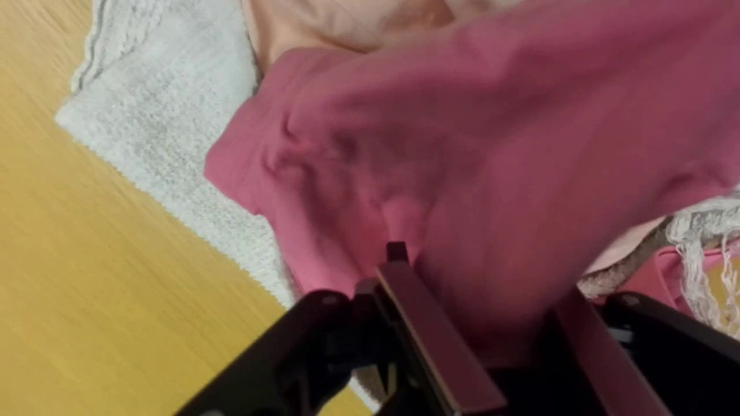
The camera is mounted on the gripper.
The surface at (619, 187) sits 10 cm from the camera.
The direct distance between the surface at (22, 169) and the surface at (325, 56) works out to 21 cm.
Between the surface at (180, 308) and the surface at (325, 56), the nearer to the camera turns out to be the surface at (325, 56).
The surface at (97, 355) appears at a camera distance of 31 cm.
Relative to the camera, the surface at (132, 329) sits at a depth of 30 cm.
The surface at (22, 169) has a depth from the camera of 26 cm.
